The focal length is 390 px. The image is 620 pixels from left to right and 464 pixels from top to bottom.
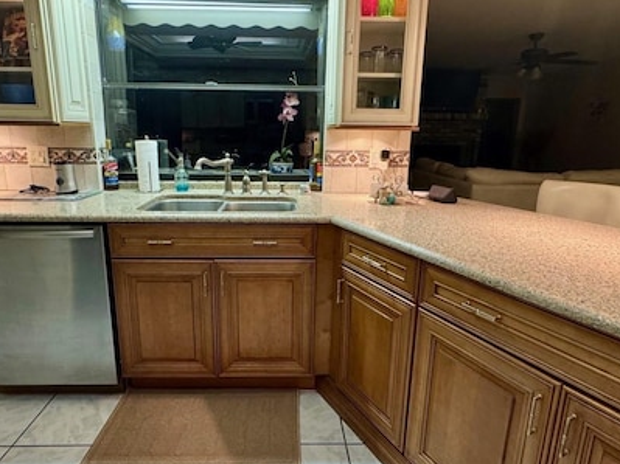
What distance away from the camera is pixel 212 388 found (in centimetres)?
202

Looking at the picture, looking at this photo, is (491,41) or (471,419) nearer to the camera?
(471,419)

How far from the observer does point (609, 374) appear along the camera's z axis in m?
0.87

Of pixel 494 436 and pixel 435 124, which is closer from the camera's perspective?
pixel 494 436

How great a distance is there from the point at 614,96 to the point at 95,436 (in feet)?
23.7

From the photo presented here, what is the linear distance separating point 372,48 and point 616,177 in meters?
3.01

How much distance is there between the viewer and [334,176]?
240 centimetres

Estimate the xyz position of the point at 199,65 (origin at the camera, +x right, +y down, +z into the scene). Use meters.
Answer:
(-0.71, -1.07, 2.44)

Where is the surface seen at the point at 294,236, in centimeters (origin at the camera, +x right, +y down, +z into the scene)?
(-8, 2, 181)

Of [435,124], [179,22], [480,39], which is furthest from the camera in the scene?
[435,124]

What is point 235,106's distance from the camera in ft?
8.21

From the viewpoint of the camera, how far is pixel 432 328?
1.32 metres

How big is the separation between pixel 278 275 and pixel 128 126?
153cm

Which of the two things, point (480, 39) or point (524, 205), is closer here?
point (524, 205)

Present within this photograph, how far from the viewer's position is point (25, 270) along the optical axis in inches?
68.5

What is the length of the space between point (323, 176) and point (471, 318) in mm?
1417

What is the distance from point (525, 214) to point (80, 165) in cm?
246

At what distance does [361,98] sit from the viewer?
211 centimetres

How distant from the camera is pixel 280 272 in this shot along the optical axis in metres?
1.84

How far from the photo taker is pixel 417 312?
1376 millimetres

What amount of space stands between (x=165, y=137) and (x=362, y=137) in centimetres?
128

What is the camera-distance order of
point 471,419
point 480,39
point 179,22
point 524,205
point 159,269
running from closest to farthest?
point 471,419
point 159,269
point 179,22
point 524,205
point 480,39

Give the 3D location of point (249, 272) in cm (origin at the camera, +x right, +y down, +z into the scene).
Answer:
(-29, 19, 183)
